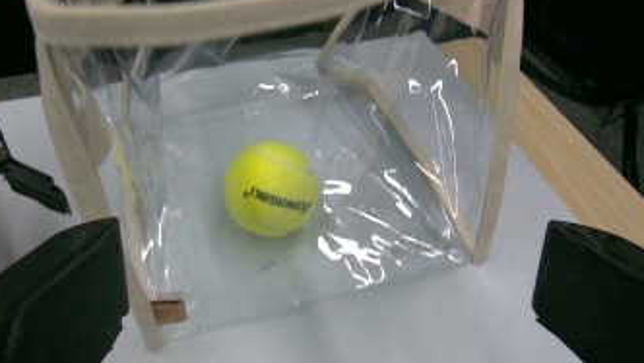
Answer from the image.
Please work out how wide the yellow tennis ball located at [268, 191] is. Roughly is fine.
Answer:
Around 67 millimetres
